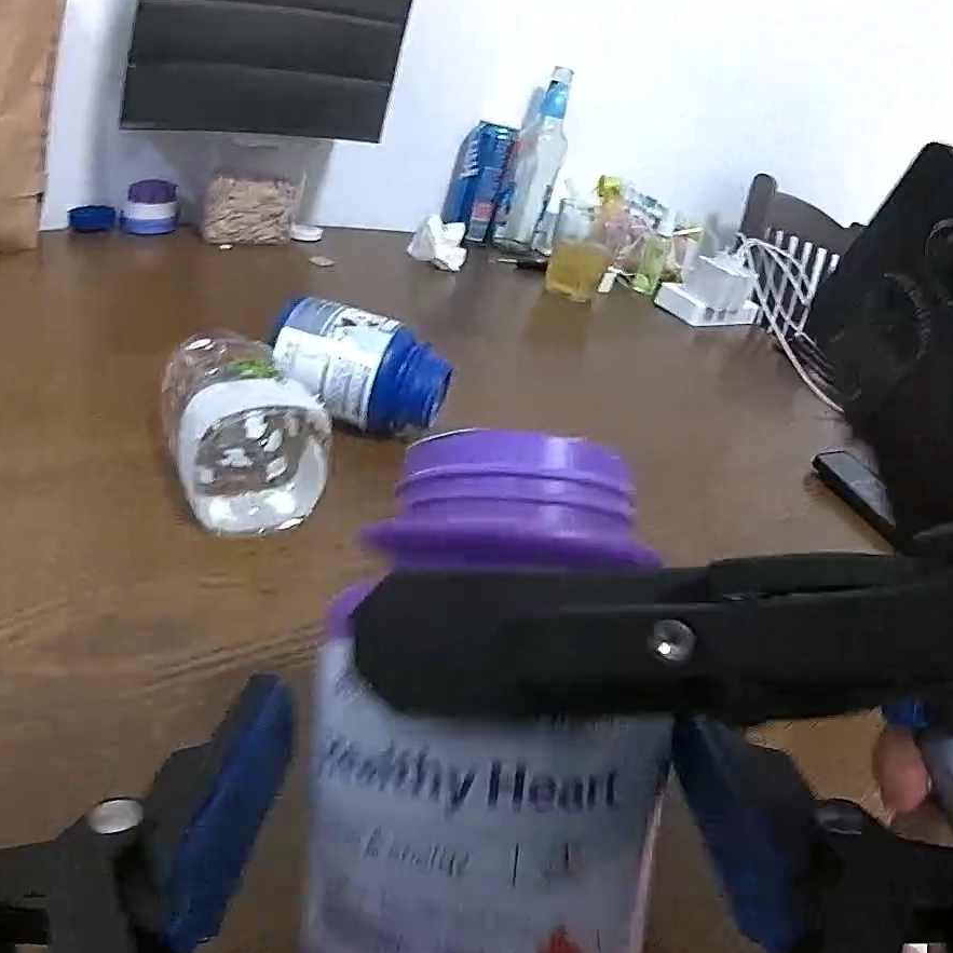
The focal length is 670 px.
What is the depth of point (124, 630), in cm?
22.2
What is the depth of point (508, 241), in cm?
82.0
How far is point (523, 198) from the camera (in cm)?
78.7
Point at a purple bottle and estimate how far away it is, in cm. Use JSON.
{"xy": [478, 863], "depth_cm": 8.8}
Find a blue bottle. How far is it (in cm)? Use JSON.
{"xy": [358, 362], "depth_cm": 33.7}
